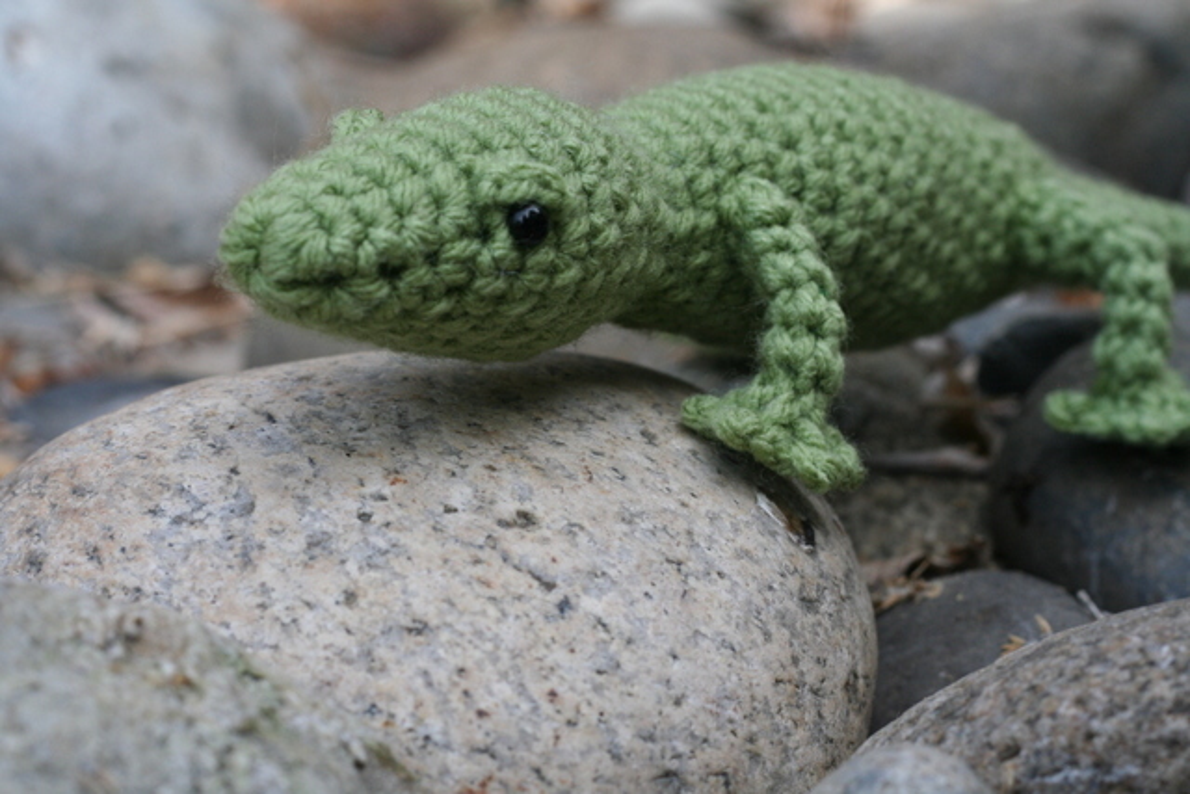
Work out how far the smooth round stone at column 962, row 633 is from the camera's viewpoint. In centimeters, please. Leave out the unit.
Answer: 29.9
